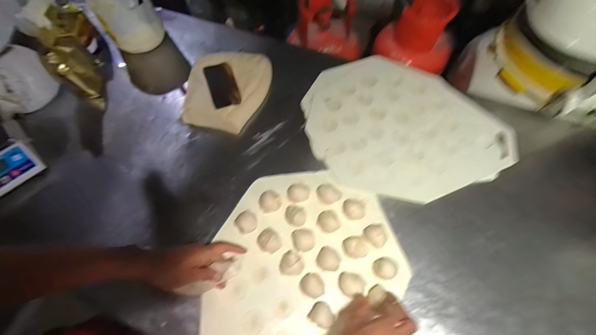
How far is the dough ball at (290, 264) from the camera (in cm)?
58.5
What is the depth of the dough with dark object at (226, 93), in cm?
78.3
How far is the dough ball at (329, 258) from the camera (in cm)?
59.1
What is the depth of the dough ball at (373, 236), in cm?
59.8
